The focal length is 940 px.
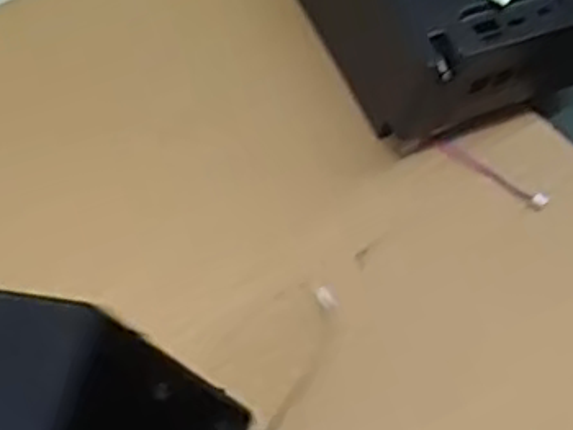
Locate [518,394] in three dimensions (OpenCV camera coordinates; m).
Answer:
(0.105, 0.082, 0.424)

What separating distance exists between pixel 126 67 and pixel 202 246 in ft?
0.35

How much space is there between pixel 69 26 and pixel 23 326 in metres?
0.29

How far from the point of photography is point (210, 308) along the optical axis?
43.9cm

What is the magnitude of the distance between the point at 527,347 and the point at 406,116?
12.3 centimetres

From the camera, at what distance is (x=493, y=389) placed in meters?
0.42

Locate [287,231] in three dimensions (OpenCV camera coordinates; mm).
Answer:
(1, 8, 455)

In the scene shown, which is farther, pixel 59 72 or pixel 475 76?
pixel 59 72

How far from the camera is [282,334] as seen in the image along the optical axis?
42.5cm

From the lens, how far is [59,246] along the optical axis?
0.46m

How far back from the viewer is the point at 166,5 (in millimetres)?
499

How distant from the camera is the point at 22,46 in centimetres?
49.3

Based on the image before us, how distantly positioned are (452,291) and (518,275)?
3.5 centimetres

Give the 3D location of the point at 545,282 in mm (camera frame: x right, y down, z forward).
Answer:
(126, 33, 451)

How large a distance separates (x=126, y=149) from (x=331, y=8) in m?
0.13

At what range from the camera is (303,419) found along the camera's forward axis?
405mm

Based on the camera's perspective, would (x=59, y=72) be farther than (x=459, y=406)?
Yes

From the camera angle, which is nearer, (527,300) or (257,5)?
(527,300)

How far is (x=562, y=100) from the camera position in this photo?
0.55m

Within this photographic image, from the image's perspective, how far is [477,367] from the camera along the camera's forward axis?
1.410 ft

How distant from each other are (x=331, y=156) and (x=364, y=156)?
18mm
